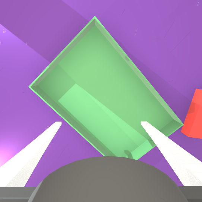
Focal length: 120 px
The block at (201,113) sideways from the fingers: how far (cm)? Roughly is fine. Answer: Just about 18 centimetres right.
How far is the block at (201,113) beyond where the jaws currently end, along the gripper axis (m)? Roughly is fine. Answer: It's 0.05 metres.
